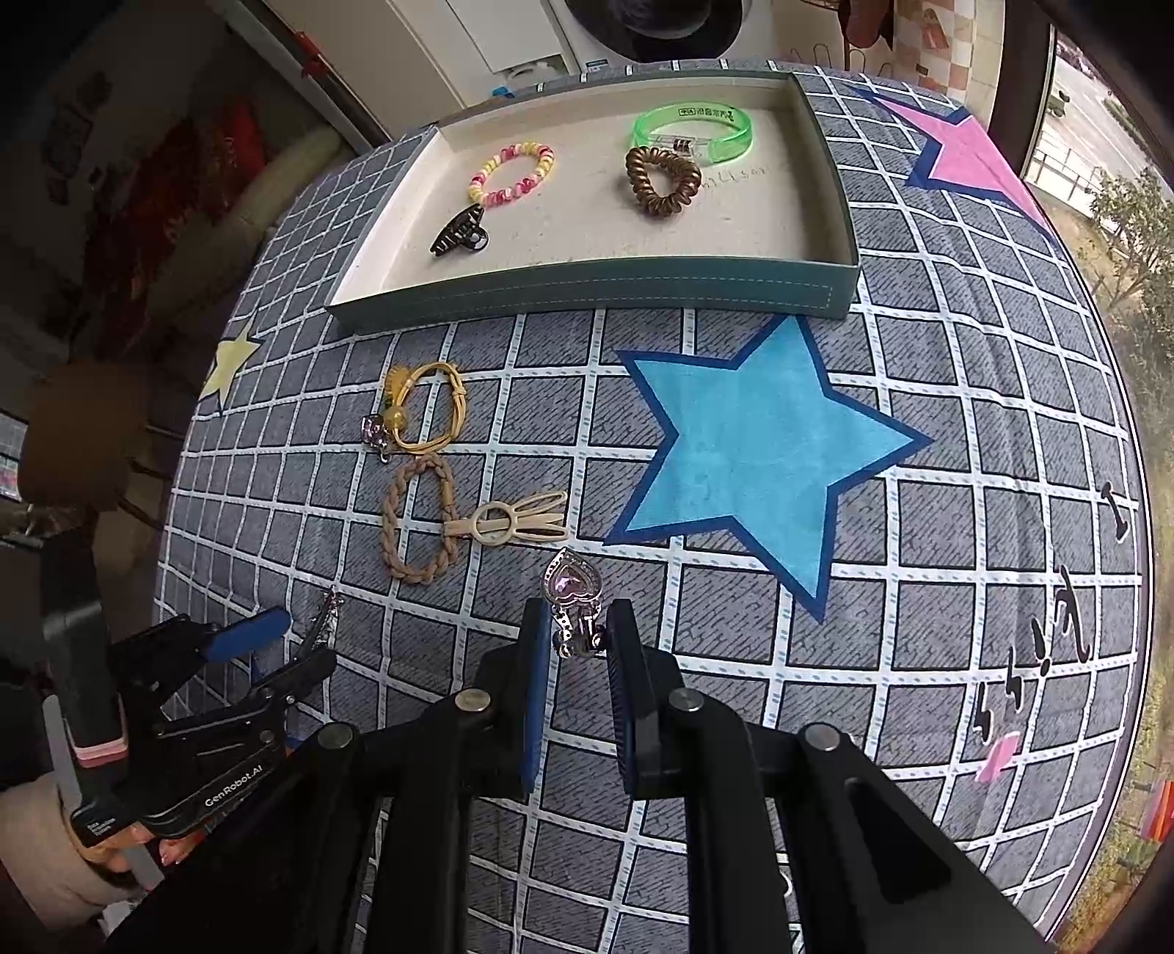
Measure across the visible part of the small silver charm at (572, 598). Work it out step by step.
True size: about 3.3 cm
Opposite edges: (570, 550), (575, 655)
Size in the image = sqrt((575 - 570)^2 + (655 - 550)^2) = 105 px
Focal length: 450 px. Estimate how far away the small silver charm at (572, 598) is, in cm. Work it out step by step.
Depth = focal length * true size / size in the image = 450 * 3.3 / 105 = 14.1 cm
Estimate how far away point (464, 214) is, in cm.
23.2
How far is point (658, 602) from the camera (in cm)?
16.5
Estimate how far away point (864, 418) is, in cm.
15.3
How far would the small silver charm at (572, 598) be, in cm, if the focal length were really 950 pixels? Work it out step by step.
Depth = focal length * true size / size in the image = 950 * 3.3 / 105 = 29.9 cm
